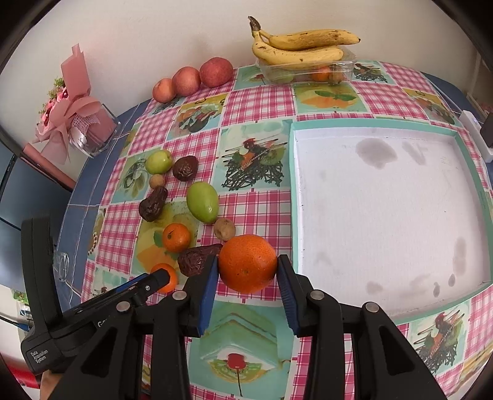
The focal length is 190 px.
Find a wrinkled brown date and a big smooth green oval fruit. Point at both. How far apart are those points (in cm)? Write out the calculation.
Wrinkled brown date: pixel (151, 206), depth ≈ 24.0 cm
Big smooth green oval fruit: pixel (202, 200), depth ≈ 21.2 cm
Offset in the image plane ≈ 8.2 cm
Depth offset = 24.0 - 21.2 = 2.8 cm
Straight-line distance = sqrt(offset in the image plane^2 + depth offset^2) = sqrt(8.2^2 + 2.8^2) = 8.7 cm
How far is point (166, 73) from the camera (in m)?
0.409
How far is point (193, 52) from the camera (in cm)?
35.3
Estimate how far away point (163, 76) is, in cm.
41.9
